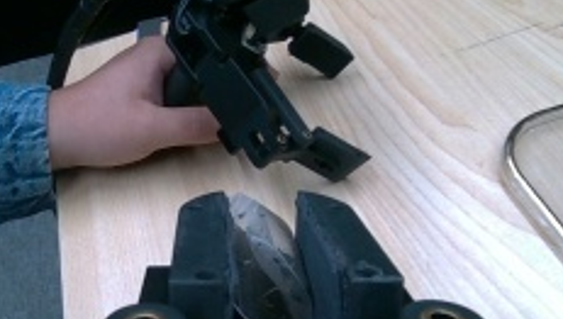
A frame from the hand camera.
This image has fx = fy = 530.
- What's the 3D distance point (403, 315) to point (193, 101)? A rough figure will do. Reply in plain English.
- I get 0.25 m.
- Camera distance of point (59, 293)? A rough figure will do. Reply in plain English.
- About 1.02 m from the camera.
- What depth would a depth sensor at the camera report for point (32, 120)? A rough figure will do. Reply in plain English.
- Looks like 0.30 m.
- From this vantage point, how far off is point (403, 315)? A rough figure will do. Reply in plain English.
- The camera is 0.07 m from point (403, 315).
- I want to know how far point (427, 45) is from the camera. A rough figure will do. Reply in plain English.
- Point (427, 45) sits about 0.40 m away.
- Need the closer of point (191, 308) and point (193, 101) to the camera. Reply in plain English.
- Point (191, 308) is the nearer one.
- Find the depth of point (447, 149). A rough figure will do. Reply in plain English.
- About 0.33 m from the camera.
